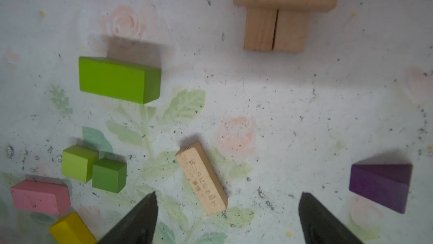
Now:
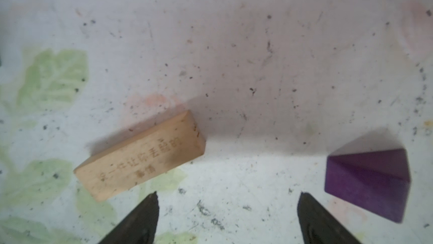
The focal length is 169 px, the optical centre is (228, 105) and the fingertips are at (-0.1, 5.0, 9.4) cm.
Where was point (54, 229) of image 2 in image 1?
[166, 195]
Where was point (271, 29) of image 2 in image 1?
[315, 81]
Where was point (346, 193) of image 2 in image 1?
[365, 192]
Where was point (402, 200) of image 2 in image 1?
[404, 197]
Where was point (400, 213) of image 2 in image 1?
[403, 207]
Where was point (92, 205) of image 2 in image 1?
[191, 182]
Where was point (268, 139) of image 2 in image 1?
[309, 149]
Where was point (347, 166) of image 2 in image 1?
[366, 173]
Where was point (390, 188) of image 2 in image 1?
[396, 189]
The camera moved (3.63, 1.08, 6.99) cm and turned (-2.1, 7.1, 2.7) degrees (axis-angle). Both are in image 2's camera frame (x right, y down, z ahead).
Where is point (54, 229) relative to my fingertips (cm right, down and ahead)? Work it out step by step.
Same point in image 1: (166, 195)
Lens distortion: small
Without the rotation = (166, 195) rotated by (2.1, -7.1, -2.7) degrees = (147, 195)
Shift in x = 147 - 54 = 93 px
Pixels from centre = 147 - 228 = -81 px
Depth = (focal length · move right - pixels from centre · move ahead) / shift = (169 · 3.63 - (-81) · 6.99) / 93 = (613.47 - (-566.19)) / 93 = 1179.66 / 93 = 12.7 cm
Right of the camera ≈ -13.2 cm
Down from the camera ≈ 8.7 cm
Offset = (right, down, depth) - fingertips = (-13.2, 8.7, 12.7) - (-0.1, 5.0, 9.4) = (-13.1, 3.7, 3.3) cm
Between the fingers? no
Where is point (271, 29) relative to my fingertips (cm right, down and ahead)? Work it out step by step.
Same point in image 1: (315, 81)
Lens distortion: small
Without the rotation = (315, 81) rotated by (2.1, -7.1, -2.7) degrees = (289, 73)
Shift in y = 73 - 29 = 44 px
Pixels from centre = 73 - 105 = -32 px
Depth = (focal length · move down - pixels from centre · move ahead) / shift = (169 · 1.08 - (-32) · 6.99) / 44 = (182.52 - (-223.68)) / 44 = 406.2 / 44 = 9.2 cm
Right of the camera ≈ 2.3 cm
Down from the camera ≈ -3.9 cm
Offset = (right, down, depth) - fingertips = (2.3, -3.9, 9.2) - (-0.1, 5.0, 9.4) = (2.4, -8.9, -0.2) cm
Between the fingers? no
